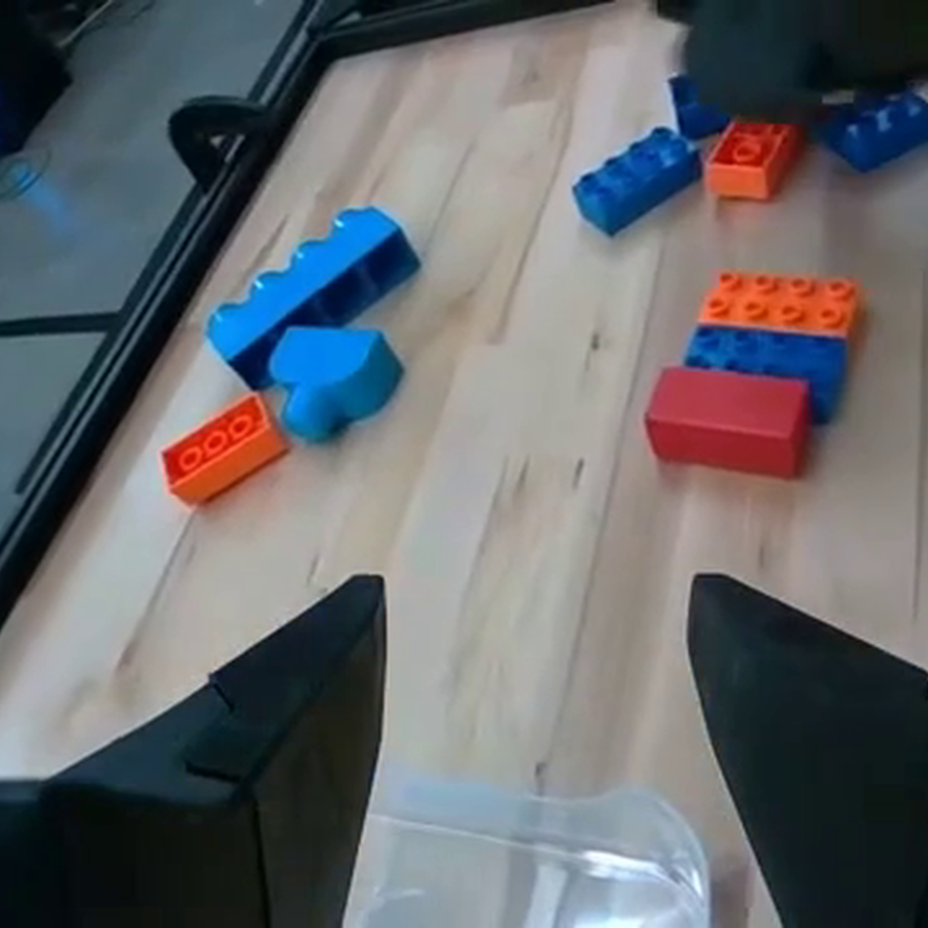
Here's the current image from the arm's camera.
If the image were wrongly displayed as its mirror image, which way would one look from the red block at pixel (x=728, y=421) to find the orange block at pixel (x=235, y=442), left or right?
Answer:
right
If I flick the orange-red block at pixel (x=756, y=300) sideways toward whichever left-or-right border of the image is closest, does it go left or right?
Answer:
right
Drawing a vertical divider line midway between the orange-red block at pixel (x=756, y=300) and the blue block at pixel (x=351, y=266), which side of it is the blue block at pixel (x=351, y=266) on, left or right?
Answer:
left
